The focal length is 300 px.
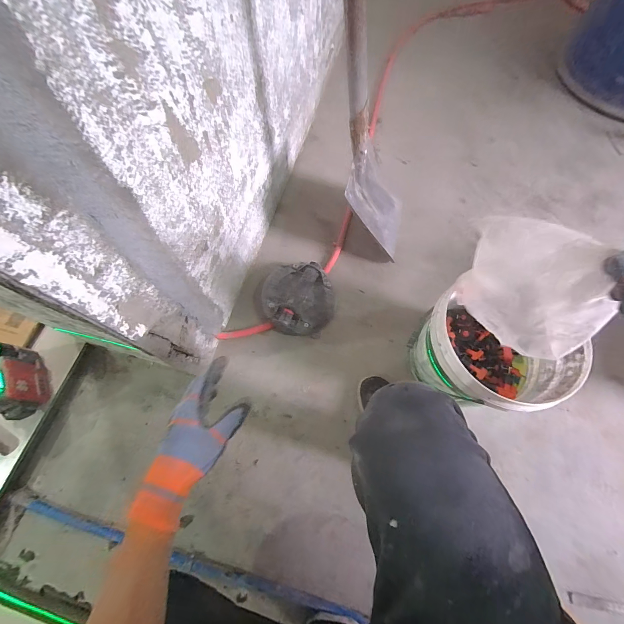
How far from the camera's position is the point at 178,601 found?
394 mm

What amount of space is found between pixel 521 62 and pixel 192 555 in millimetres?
1795

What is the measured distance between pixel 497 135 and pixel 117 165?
3.700ft

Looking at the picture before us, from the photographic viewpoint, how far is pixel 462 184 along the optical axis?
915mm

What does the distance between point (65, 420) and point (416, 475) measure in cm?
76.4

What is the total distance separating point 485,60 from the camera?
3.672 ft

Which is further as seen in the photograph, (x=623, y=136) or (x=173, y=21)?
(x=623, y=136)

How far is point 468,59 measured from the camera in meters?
1.120

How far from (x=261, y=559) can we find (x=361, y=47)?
2.978 ft

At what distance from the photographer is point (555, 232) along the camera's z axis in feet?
1.167

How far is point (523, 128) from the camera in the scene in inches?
39.22

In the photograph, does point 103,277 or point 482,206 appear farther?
point 482,206

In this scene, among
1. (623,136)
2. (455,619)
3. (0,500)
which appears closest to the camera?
(455,619)

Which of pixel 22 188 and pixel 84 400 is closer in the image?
pixel 22 188

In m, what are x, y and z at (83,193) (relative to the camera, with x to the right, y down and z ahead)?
(-0.226, -0.117, 0.298)

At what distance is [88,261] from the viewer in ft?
1.066

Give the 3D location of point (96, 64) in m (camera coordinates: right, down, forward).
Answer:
(-0.196, -0.226, 0.275)

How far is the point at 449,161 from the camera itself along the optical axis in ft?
3.100

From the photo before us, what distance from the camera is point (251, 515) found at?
1.975 feet

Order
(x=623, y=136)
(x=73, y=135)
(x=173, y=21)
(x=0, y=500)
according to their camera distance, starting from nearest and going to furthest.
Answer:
(x=73, y=135) < (x=173, y=21) < (x=0, y=500) < (x=623, y=136)

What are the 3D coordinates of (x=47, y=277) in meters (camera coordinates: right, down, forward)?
(-0.251, -0.033, 0.286)

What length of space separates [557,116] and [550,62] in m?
0.272

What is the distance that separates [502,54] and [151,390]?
5.351 ft
